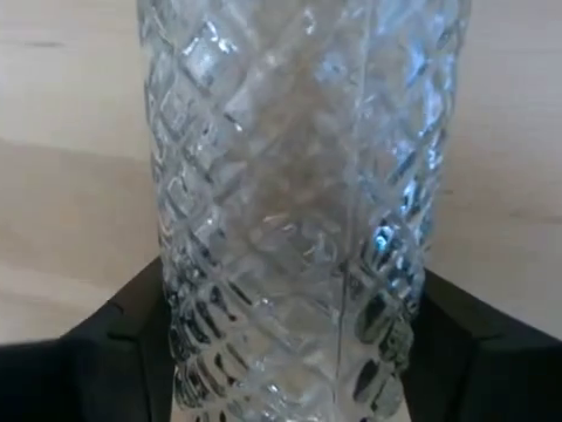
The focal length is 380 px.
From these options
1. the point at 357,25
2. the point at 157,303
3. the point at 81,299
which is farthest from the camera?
the point at 81,299

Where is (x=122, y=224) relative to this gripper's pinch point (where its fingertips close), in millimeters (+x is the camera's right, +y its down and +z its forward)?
(-53, -13, 12)

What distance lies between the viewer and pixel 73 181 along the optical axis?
0.390 ft

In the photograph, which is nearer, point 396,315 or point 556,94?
point 396,315

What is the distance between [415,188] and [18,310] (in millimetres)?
155

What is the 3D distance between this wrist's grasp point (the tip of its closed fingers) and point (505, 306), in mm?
64

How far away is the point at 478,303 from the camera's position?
0.074 metres

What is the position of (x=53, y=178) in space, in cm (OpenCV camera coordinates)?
(-7.6, -1.1, 11.9)

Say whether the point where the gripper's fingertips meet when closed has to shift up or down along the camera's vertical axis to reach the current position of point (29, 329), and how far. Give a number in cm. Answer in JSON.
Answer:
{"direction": "down", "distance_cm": 3.1}

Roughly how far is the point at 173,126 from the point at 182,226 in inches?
0.68

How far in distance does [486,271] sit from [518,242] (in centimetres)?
1.1

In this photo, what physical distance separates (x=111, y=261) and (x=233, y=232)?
0.279 feet

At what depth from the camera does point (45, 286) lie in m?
0.136

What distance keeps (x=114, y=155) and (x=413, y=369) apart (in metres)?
0.100

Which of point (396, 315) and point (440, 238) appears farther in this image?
point (440, 238)

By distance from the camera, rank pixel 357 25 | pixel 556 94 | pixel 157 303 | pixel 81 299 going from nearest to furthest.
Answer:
1. pixel 357 25
2. pixel 157 303
3. pixel 556 94
4. pixel 81 299

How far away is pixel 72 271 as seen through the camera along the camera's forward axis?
132 millimetres

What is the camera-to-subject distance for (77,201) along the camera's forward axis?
12.1 cm

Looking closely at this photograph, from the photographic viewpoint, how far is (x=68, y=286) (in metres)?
0.134

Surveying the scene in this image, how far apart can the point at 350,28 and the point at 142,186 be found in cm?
8.5

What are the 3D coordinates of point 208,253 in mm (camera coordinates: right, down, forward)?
(-12, 7, 63)

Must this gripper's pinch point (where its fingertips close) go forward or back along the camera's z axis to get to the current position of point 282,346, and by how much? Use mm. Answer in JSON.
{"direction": "back", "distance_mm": 44}

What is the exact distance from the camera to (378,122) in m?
0.057

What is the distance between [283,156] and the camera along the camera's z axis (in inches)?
2.25

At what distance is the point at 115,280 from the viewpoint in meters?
0.130

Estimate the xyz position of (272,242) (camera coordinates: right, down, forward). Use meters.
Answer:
(-0.002, 0.005, 0.061)
